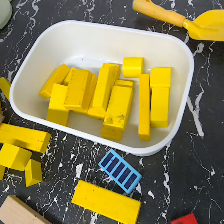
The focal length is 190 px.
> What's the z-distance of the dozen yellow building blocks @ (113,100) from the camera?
The camera is 27.7cm from the dozen yellow building blocks @ (113,100).
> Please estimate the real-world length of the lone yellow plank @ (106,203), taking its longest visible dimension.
9.0cm or so.
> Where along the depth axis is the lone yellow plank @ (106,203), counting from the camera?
Estimated at 24.6cm.
